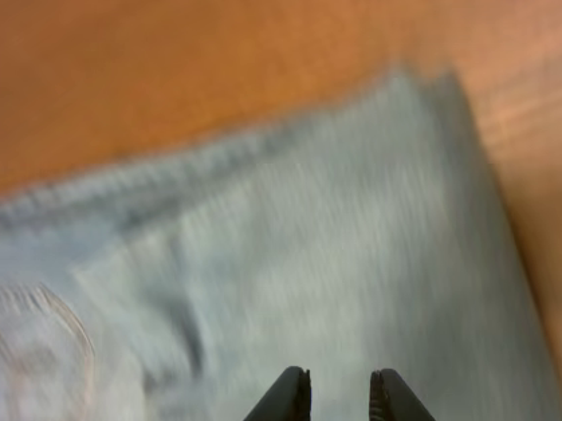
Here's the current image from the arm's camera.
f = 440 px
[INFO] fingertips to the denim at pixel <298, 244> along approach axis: 137 mm
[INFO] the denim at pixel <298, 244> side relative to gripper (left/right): Left
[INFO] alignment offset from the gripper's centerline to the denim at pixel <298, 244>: Left by 22 mm, then down by 32 mm
